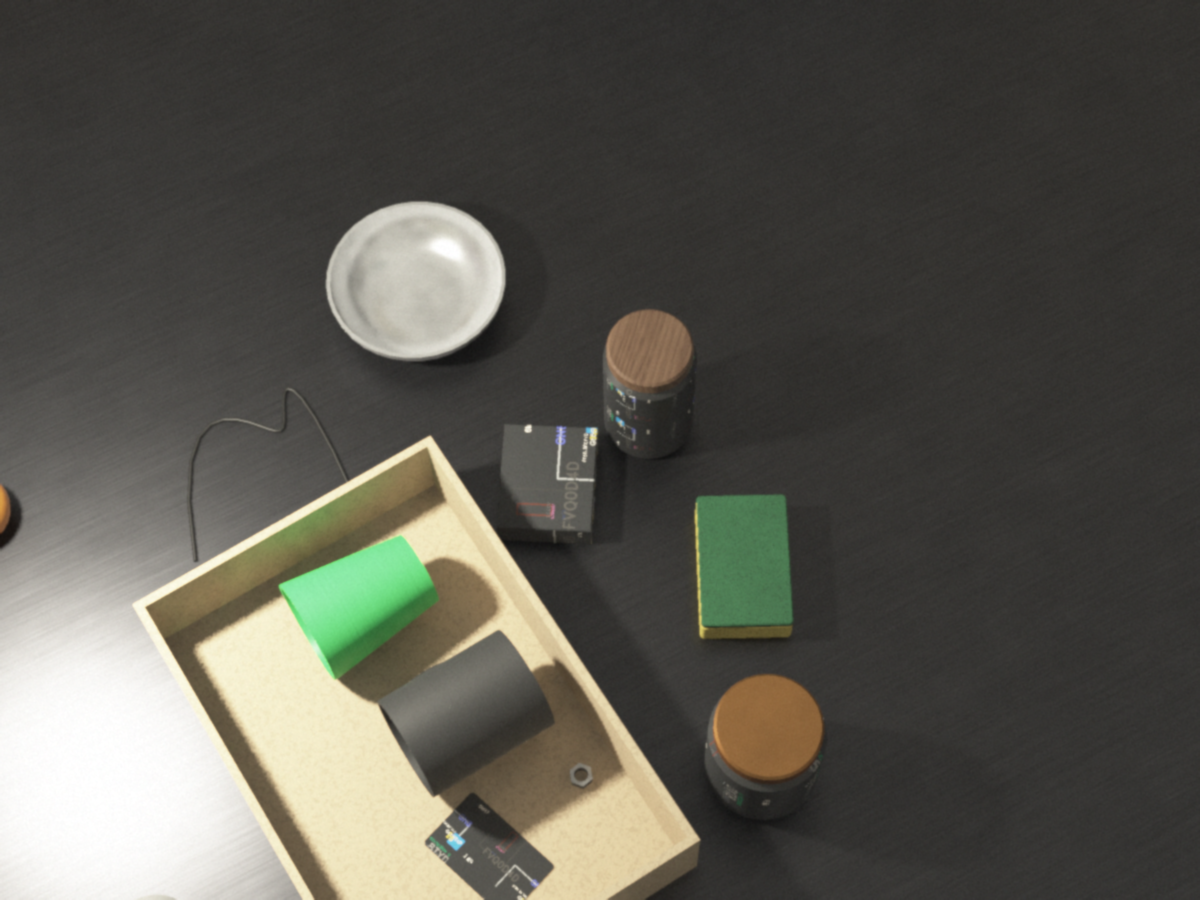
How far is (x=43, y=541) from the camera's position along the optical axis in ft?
5.582

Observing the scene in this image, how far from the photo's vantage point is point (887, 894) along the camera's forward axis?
1573 mm

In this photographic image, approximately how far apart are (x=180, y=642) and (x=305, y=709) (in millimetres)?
115

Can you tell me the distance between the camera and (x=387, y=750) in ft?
5.320

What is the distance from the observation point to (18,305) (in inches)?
70.62

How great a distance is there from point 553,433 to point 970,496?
1.114 feet

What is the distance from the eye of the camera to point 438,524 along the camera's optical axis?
1.701 metres

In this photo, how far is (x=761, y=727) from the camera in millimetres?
1524

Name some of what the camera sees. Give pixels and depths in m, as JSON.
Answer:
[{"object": "nut", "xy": [576, 770], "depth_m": 1.608}, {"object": "sponge", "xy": [743, 566], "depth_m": 1.653}]

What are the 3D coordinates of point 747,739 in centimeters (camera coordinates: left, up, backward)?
(-10.6, -20.7, -152.0)

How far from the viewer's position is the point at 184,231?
5.980ft

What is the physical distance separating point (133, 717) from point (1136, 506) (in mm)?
810

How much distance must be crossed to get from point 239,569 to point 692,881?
1.377 feet

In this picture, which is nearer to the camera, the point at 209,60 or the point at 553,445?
the point at 553,445

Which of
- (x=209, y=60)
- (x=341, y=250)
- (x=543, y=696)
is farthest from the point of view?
(x=209, y=60)

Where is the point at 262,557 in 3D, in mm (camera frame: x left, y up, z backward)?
(261, -83, -1644)

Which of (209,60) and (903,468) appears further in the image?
(209,60)

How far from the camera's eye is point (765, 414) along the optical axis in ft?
5.716
